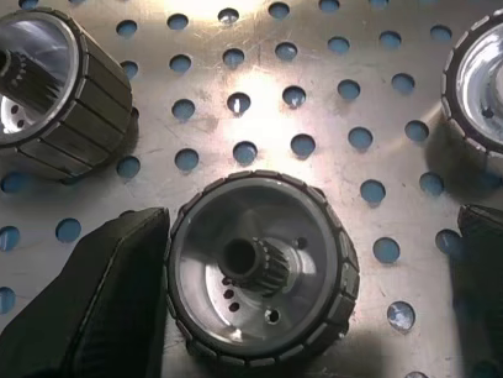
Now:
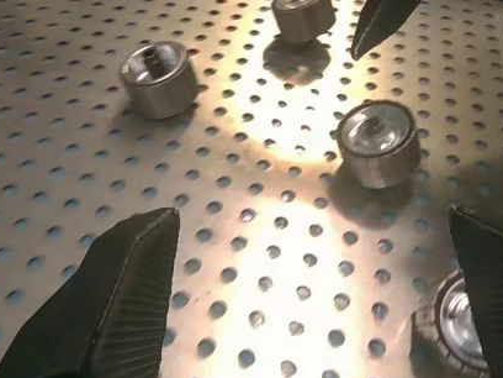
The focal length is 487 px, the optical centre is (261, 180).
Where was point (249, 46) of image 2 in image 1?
out of view
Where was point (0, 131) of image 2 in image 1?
out of view
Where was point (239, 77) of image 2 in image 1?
out of view
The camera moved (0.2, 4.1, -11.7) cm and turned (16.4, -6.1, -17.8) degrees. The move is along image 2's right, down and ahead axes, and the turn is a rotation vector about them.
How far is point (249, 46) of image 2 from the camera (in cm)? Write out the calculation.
Same point in image 1: out of view, so can't triangulate
Depth: about 30.0 cm
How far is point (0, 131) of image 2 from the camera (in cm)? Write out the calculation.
Same point in image 1: out of view, so can't triangulate
Depth: about 24.1 cm
